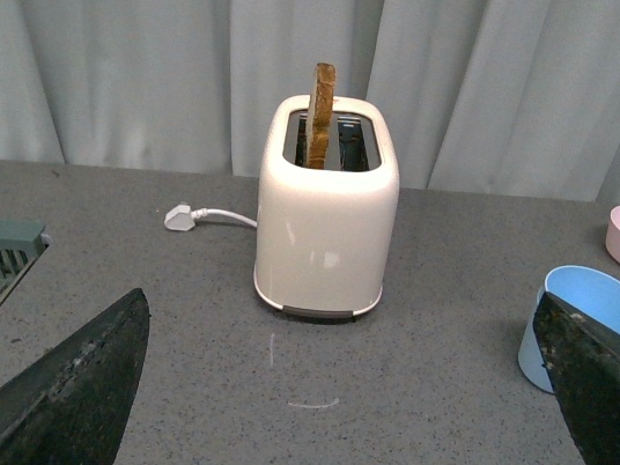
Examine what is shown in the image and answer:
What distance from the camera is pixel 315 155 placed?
0.402 metres

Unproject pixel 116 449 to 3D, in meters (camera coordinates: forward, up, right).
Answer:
(0.086, -0.041, -0.037)

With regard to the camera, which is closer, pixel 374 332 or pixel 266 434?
pixel 266 434

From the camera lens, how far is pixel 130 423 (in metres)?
0.372

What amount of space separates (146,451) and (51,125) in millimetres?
546

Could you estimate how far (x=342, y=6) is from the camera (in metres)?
0.580

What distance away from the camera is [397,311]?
50.0 cm

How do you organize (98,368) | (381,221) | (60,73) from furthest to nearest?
1. (60,73)
2. (381,221)
3. (98,368)

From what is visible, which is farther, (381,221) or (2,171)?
(2,171)

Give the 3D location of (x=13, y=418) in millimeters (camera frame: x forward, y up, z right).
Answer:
(62, -26, -41)

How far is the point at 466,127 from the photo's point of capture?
0.655m

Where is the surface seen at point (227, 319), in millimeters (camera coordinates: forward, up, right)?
(472, -89, -85)

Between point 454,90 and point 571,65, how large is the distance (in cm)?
15.0

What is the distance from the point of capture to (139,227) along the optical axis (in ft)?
1.956

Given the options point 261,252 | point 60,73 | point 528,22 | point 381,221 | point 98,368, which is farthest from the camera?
point 60,73

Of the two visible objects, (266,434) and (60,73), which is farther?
(60,73)

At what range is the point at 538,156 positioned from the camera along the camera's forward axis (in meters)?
0.688

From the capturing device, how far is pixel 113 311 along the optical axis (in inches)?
3.41

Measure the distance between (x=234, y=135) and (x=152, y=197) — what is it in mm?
151

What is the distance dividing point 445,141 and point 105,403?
0.652m

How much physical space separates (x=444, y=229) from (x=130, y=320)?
0.595 meters

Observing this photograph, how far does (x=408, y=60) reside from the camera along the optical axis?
0.608m

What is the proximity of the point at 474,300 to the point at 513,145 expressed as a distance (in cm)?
28.1
